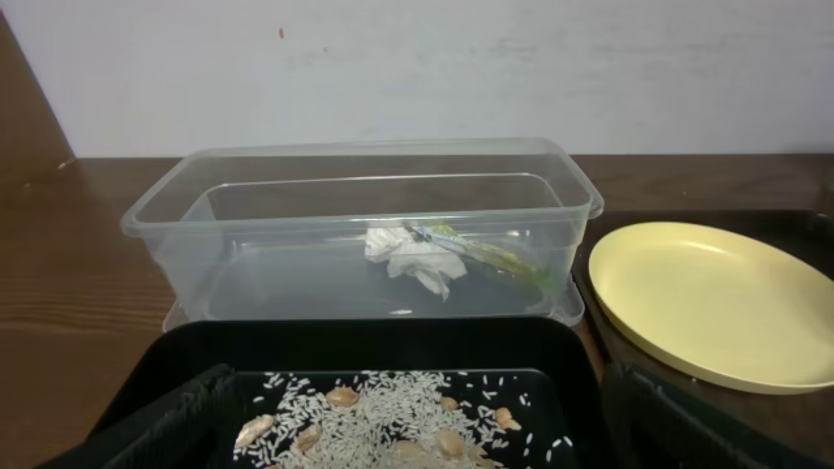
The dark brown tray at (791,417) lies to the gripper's right.
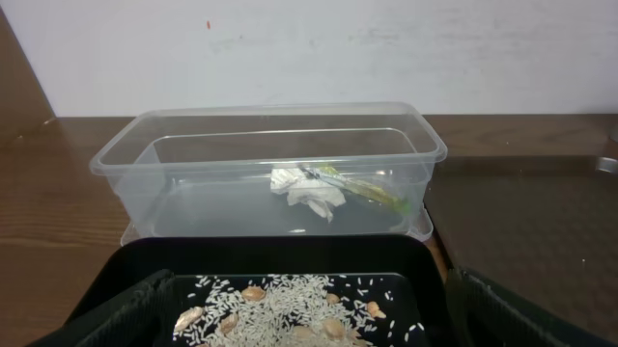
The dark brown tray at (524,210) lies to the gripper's right.
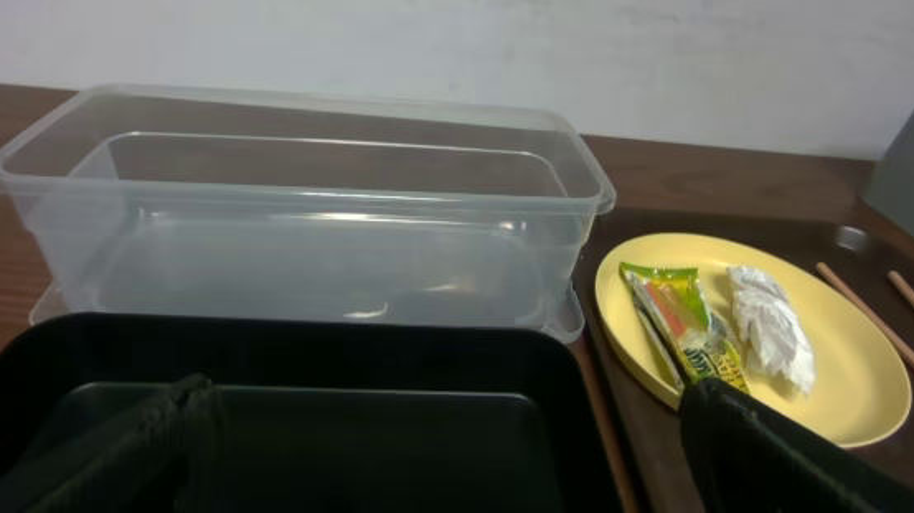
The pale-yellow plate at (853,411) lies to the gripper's right.
